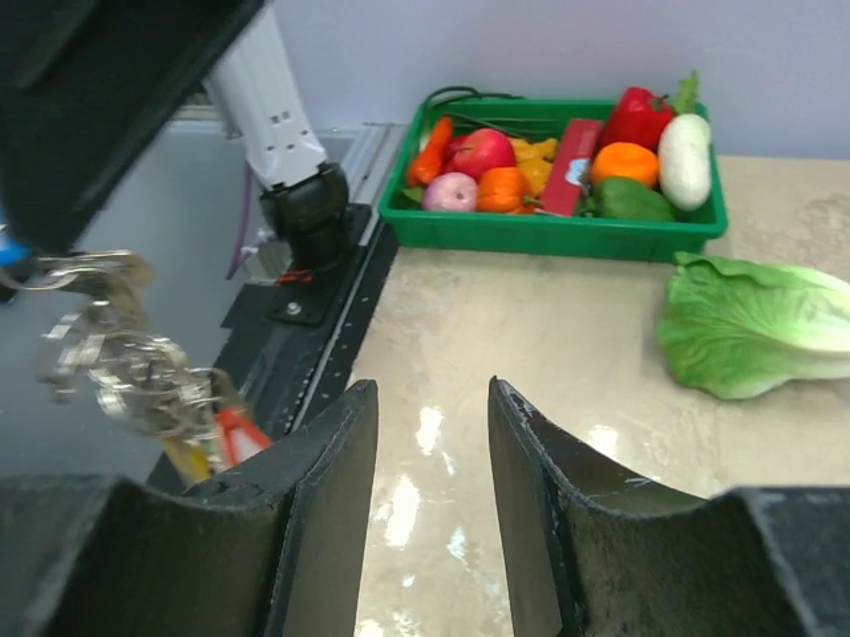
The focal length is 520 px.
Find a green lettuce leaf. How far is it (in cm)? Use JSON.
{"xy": [745, 328], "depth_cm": 43.1}
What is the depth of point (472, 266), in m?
0.609
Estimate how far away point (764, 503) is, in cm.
3.3
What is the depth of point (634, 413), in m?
0.472
